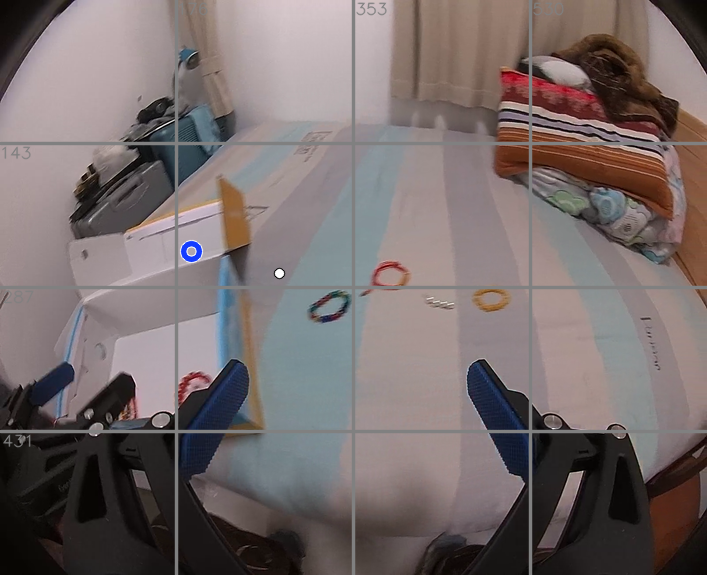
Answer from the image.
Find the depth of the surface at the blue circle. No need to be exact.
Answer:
548 millimeters
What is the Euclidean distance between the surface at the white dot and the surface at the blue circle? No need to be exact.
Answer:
254 millimeters
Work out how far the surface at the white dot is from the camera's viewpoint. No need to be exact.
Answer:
505 millimeters
